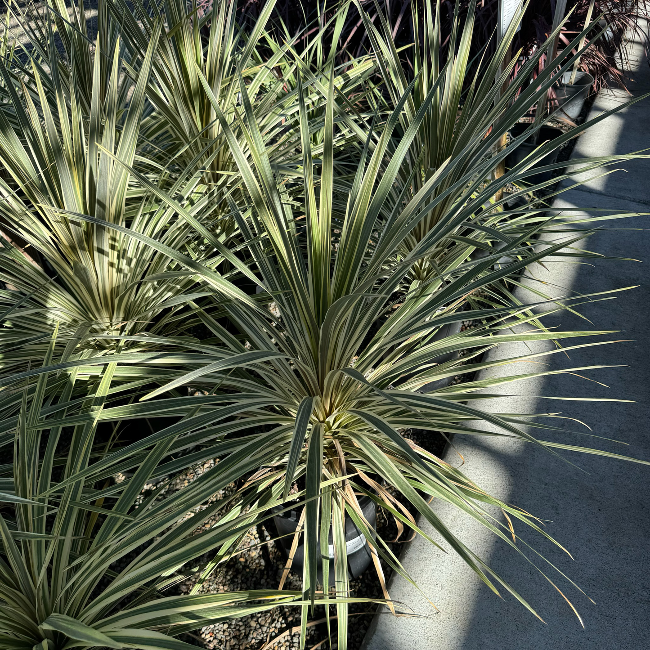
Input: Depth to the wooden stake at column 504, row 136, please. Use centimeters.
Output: Roughly 291.4 cm.
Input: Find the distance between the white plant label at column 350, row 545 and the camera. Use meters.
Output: 2.016 m.
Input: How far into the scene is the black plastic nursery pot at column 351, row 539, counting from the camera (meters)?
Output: I'd estimate 2.015 m.
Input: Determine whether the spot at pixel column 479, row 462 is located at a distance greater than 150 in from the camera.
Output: nope
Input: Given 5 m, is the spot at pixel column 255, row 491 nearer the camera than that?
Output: yep
